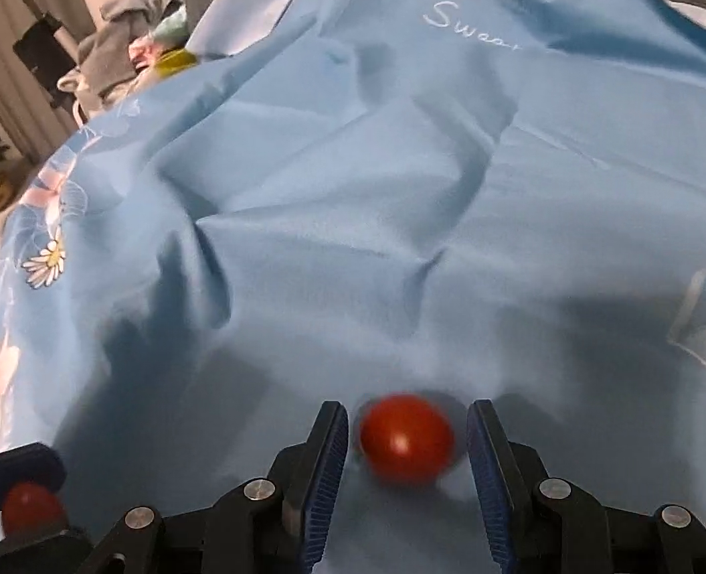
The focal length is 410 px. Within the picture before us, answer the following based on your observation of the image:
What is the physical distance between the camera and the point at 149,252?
166 mm

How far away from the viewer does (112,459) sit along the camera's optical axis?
13.5cm

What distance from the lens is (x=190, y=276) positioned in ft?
0.544

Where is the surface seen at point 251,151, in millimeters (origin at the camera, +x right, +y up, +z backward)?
(-64, 83, -241)

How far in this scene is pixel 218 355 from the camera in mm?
164

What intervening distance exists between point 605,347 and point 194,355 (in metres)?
0.156

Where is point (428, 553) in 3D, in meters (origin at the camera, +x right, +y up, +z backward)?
(0.020, -0.079, -0.103)

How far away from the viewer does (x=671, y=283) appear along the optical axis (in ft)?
0.332

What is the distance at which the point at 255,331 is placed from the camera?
165 mm

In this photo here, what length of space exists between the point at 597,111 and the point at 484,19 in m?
0.159

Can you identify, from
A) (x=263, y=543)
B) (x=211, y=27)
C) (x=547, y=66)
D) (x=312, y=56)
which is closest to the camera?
(x=263, y=543)

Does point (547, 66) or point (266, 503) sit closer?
point (266, 503)

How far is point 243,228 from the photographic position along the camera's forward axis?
0.165 meters

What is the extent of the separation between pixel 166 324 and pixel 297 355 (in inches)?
2.30

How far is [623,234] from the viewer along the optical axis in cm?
12.9

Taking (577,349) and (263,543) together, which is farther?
(577,349)

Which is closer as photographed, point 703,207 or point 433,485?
point 433,485

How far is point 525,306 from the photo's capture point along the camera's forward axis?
0.121 metres

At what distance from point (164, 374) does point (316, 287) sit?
75 mm

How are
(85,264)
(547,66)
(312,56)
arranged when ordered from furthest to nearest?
1. (312,56)
2. (547,66)
3. (85,264)

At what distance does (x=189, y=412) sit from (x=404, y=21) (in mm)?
332

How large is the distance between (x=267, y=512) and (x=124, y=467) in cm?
10.7

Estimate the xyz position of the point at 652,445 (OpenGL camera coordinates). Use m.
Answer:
(0.092, -0.049, -0.096)
